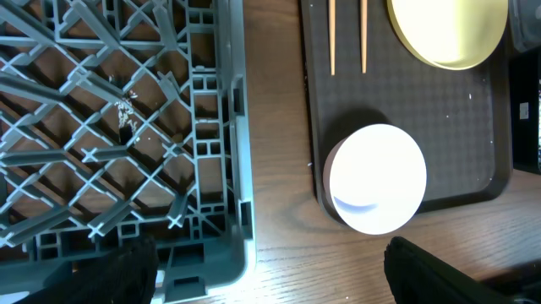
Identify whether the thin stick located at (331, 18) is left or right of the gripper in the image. Looks like right.
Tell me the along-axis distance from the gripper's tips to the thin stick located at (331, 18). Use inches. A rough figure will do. About 11 inches, forward only.
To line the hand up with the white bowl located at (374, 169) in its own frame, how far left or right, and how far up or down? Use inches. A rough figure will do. The sideways and vertical offset from the gripper's axis to the white bowl located at (374, 169) is 5 inches to the right and 4 inches down.
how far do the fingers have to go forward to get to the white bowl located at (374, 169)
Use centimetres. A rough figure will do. I'd say 23 centimetres.
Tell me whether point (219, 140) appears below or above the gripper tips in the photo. In the photo, point (219, 140) is above the gripper tips.
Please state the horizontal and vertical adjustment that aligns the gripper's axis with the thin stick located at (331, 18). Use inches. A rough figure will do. Move 3 inches to the right and 3 inches up.
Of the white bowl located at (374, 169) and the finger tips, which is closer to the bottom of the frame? The finger tips are nearer the bottom of the frame than the white bowl located at (374, 169).
